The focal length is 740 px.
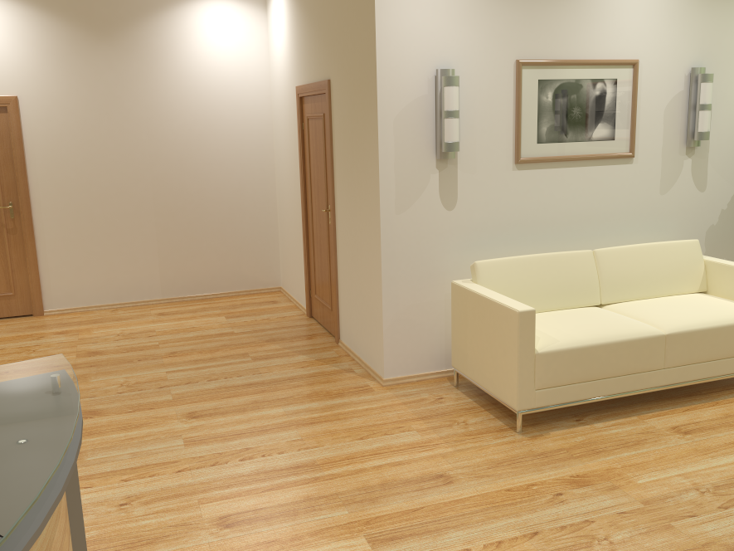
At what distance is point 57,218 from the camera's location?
7.18 metres

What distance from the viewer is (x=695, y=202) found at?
571 centimetres

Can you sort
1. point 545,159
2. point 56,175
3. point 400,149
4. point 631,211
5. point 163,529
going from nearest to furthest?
point 163,529 → point 400,149 → point 545,159 → point 631,211 → point 56,175

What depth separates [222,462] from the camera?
4025 millimetres

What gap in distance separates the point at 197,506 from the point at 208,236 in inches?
176

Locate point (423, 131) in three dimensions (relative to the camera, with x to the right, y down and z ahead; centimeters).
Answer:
(37, -95, 485)

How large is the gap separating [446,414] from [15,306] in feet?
15.7

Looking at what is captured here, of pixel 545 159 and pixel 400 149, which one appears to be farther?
pixel 545 159

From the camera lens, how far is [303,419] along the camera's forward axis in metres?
4.58

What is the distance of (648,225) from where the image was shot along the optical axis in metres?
5.61

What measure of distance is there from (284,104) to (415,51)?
2.66 meters

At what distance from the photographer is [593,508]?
11.3ft

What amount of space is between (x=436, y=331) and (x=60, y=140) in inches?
168

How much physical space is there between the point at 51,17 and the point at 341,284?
3805mm

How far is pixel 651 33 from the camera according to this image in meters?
5.30

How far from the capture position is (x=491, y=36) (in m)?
4.89

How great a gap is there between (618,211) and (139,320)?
14.5ft

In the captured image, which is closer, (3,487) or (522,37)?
(3,487)

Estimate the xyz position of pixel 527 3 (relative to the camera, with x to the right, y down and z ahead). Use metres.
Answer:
(1.07, -1.82, 4.93)

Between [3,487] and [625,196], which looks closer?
[3,487]

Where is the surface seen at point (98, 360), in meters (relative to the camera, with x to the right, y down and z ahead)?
(-2.14, 0.68, 5.85)

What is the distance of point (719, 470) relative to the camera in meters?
3.77

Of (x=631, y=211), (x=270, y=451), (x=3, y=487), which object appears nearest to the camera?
(x=3, y=487)
